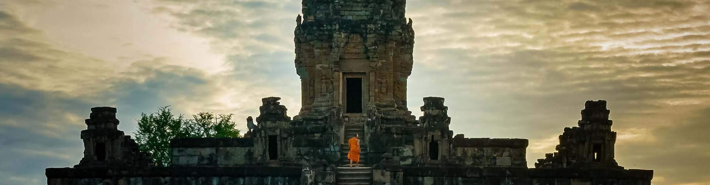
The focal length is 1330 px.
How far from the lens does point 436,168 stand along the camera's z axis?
4247 centimetres

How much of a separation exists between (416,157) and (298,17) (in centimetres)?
951

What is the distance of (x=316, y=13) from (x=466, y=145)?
27.7 feet

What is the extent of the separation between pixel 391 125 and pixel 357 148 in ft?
19.7

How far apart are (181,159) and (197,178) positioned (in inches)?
187

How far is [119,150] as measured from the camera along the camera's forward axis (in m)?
45.5

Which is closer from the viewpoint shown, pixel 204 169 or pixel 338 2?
pixel 204 169

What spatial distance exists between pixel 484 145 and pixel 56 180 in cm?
1523

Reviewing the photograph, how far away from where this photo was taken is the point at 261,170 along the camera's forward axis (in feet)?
142

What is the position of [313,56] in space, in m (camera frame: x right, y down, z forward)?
(-1.65, -1.41, 52.56)

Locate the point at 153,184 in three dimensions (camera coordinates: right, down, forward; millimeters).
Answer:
(-6603, 3020, 43688)

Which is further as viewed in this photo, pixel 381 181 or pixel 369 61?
pixel 369 61

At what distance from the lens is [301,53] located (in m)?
52.9

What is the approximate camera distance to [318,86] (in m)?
51.9

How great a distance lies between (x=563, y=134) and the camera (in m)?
47.6

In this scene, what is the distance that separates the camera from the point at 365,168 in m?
42.9

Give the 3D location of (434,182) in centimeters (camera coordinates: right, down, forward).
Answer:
(253, 288, 4253)

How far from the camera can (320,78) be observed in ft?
170

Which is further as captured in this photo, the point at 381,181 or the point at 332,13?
the point at 332,13

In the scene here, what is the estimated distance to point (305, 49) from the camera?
5266 cm

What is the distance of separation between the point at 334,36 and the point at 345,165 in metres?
7.48
